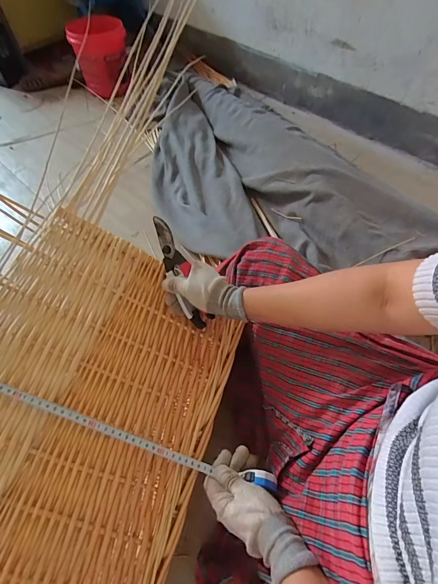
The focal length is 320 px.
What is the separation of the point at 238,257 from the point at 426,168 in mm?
1107

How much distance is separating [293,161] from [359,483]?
990mm

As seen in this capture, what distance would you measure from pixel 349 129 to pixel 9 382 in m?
1.505

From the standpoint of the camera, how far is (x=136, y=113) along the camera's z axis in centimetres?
139.3

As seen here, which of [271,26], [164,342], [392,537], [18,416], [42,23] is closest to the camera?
[392,537]

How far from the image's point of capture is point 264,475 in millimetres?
449

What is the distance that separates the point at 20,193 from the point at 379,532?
1442 mm

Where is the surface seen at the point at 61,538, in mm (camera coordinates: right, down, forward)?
(-187, 293, 382)

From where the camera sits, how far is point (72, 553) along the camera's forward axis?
382 millimetres

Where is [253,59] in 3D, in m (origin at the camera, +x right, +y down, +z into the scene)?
(0.162, -1.076, 1.489)

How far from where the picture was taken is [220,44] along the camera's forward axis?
150.8 centimetres

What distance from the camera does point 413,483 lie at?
265mm

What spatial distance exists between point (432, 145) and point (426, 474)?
1.337 metres

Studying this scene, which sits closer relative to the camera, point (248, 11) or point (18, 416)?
point (18, 416)

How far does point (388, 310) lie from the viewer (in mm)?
378

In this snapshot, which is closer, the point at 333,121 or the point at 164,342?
the point at 164,342

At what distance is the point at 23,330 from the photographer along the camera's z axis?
44.6 cm

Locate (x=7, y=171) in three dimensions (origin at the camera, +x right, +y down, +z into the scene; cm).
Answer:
(-84.8, -48.5, 129.1)

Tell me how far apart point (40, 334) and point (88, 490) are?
21.5cm

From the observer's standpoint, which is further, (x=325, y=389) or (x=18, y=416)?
(x=325, y=389)

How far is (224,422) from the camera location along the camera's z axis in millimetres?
763

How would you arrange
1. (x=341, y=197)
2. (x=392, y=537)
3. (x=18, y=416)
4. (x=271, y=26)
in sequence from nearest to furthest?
(x=392, y=537) → (x=18, y=416) → (x=341, y=197) → (x=271, y=26)

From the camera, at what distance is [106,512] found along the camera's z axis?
41.2 cm
